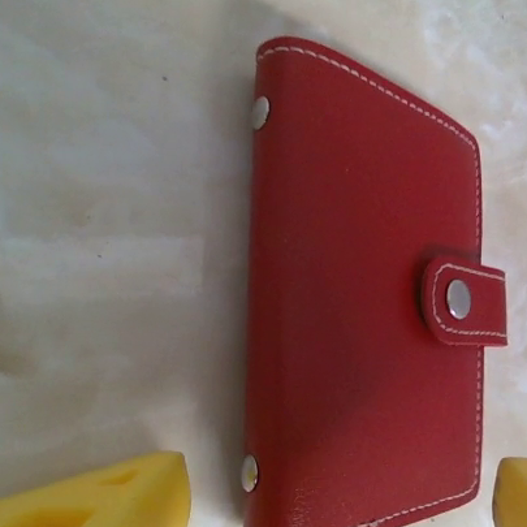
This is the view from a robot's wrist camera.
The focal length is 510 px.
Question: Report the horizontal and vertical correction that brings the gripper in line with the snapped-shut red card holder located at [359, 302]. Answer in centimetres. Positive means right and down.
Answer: +0, -2

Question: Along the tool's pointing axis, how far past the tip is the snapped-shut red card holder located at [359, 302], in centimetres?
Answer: 3

